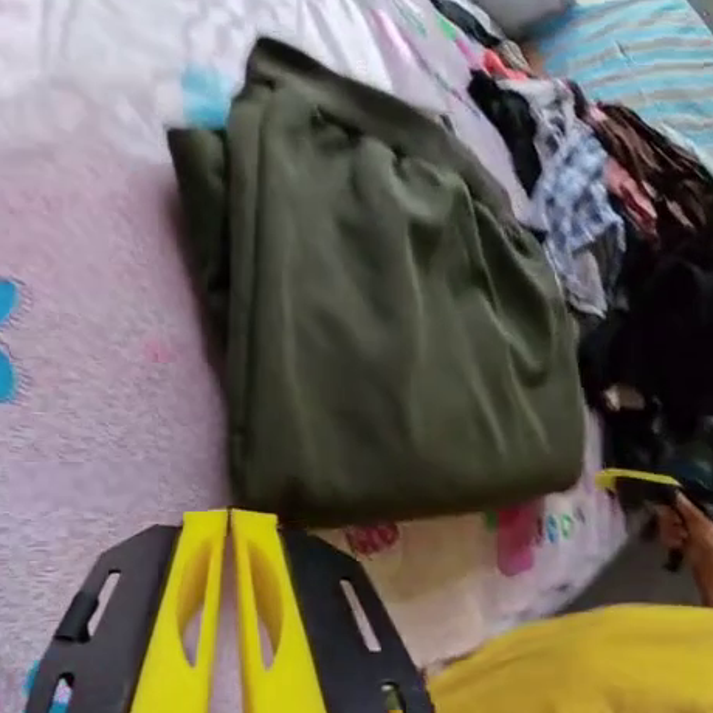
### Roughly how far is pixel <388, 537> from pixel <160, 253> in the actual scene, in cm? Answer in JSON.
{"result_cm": 26.9}

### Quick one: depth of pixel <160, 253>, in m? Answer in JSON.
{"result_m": 0.260}

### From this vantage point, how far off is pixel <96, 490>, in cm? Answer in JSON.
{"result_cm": 18.9}

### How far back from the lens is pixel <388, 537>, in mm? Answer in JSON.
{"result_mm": 336}

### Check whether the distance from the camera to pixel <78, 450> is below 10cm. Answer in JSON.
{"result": false}

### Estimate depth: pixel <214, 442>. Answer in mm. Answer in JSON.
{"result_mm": 249}

